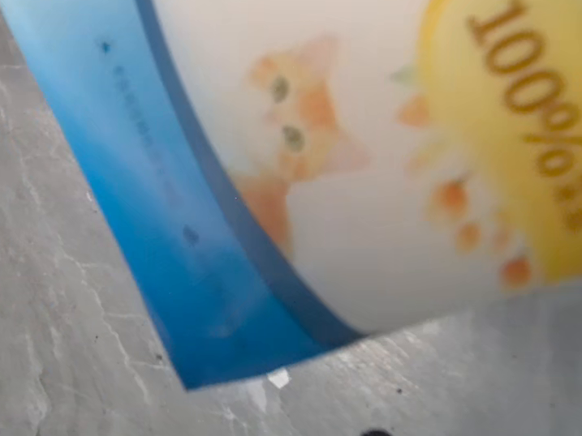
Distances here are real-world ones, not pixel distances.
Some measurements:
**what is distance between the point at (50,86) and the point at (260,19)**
3.2 cm.

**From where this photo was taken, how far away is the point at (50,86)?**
7.0 cm.

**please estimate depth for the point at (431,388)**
16.9 cm.

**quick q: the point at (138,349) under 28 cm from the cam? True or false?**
True.

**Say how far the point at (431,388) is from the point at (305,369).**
3.5 cm.

